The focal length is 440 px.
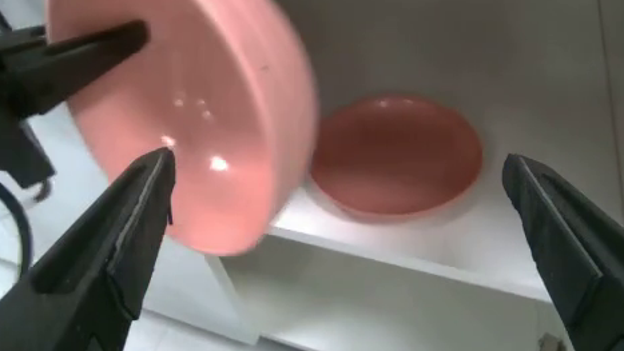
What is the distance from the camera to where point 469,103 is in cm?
52.5

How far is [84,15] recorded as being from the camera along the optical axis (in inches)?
8.62

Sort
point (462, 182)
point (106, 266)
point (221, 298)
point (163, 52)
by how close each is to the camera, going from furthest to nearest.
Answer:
point (221, 298) → point (462, 182) → point (163, 52) → point (106, 266)

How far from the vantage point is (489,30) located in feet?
2.043

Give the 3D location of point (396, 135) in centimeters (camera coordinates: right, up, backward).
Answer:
(8.7, 4.2, -45.5)

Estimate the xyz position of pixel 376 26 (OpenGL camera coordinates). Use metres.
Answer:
(0.096, 0.227, -0.659)

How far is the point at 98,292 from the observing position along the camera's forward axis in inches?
3.21

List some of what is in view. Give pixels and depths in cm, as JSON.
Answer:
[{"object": "pink plate", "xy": [398, 155], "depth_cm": 44.6}]

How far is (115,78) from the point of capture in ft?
0.816

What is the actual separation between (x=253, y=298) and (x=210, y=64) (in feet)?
1.708

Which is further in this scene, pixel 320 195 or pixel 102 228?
pixel 320 195

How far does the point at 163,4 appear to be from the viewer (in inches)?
8.61

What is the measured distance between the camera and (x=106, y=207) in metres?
0.097

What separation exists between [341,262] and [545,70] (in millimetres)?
408

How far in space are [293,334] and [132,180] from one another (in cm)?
58.5

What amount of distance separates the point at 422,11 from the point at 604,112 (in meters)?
0.302

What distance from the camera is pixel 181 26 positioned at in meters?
0.227

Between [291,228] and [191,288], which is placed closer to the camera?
[291,228]
